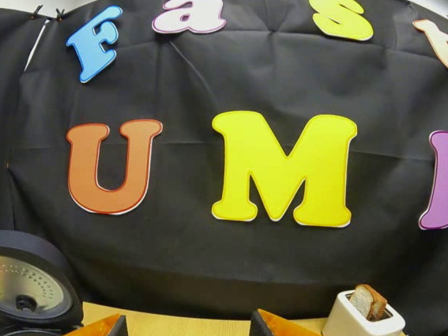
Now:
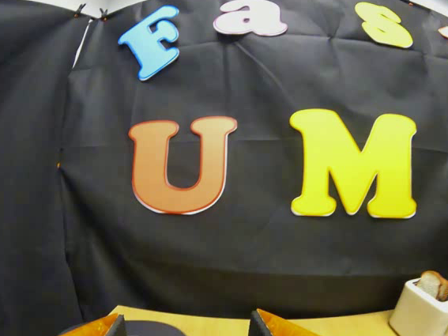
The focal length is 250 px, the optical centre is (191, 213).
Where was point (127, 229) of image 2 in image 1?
[64, 228]
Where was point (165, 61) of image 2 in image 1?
[103, 63]
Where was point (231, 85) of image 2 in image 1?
[162, 86]
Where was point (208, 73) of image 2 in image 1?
[142, 75]
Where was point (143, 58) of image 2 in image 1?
[85, 60]
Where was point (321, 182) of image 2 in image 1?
[242, 186]
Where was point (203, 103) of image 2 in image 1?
[134, 106]
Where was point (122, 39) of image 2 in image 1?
[70, 41]
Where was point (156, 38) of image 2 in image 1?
[98, 40]
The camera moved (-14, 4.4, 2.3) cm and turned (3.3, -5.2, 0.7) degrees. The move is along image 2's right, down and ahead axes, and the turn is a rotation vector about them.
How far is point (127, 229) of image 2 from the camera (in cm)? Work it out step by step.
In image 1: (64, 228)
Lens distortion: too large to triangulate
Depth by eye ≈ 71.2 cm
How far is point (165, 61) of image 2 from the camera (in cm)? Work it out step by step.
In image 1: (103, 63)
Lens distortion: too large to triangulate
Depth by eye ≈ 65.7 cm
